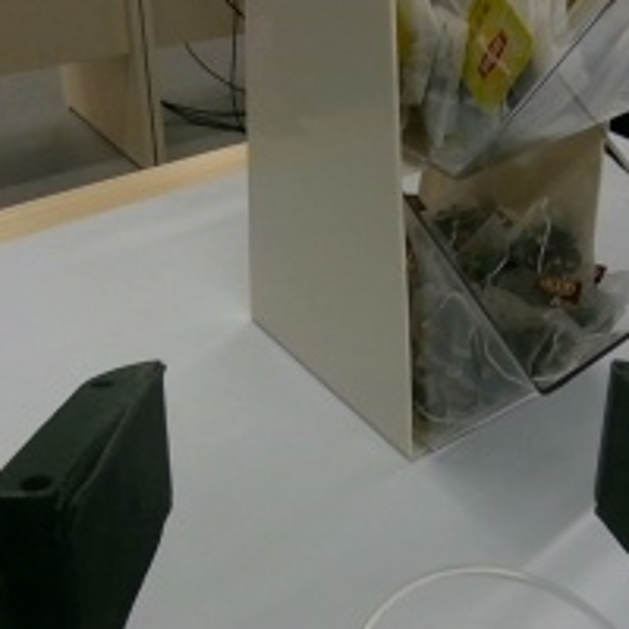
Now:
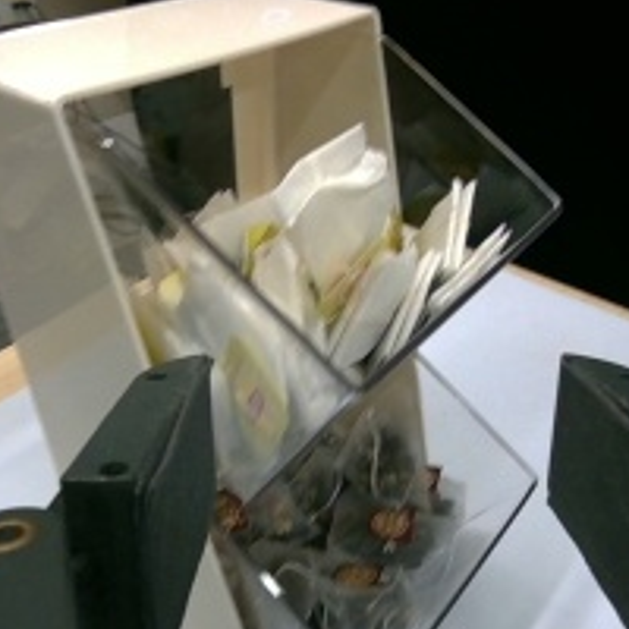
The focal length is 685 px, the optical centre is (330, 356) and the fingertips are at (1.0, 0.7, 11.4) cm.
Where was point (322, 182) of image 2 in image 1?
out of view
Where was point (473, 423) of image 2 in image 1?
out of view
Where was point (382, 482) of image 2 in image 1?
[547, 264]
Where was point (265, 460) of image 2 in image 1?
[489, 118]
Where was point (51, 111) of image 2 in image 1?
out of view
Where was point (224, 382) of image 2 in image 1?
[466, 31]
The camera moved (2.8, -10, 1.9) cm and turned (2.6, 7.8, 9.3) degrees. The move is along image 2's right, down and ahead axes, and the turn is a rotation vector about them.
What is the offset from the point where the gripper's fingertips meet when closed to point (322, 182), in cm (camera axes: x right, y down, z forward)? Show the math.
Same point in image 1: out of view, so can't triangulate
Estimated depth ≈ 18.8 cm
Right of the camera = (x - centre x) · depth / focal length = (322 - 330) · 18.8 / 685 = -0.2 cm
Down from the camera = (y - centre y) · depth / focal length = (182 - 356) · 18.8 / 685 = -4.8 cm
From the fingertips = (right, down, depth) - fingertips = (-0.2, -4.8, 18.8) - (1.0, 0.7, 11.4) = (-1.2, -5.5, 7.4) cm
Is that point where the fingertips would close? no
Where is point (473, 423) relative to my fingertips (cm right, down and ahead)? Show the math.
Same point in image 1: out of view, so can't triangulate
Estimated depth ≈ 30.9 cm
Right of the camera = (x - centre x) · depth / focal length = (473 - 330) · 30.9 / 685 = 6.5 cm
Down from the camera = (y - centre y) · depth / focal length = (423 - 356) · 30.9 / 685 = 3.0 cm
From the fingertips = (right, down, depth) - fingertips = (6.5, 3.0, 30.9) - (1.0, 0.7, 11.4) = (5.5, 2.3, 19.5) cm
Is that point where the fingertips would close? no
